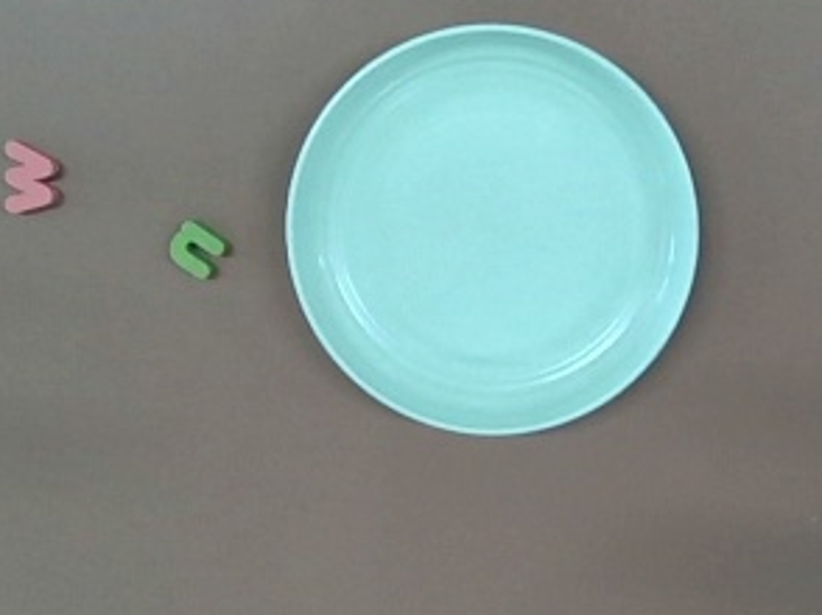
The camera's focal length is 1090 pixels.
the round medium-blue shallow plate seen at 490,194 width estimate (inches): 7.8
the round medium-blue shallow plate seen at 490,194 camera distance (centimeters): 53.7
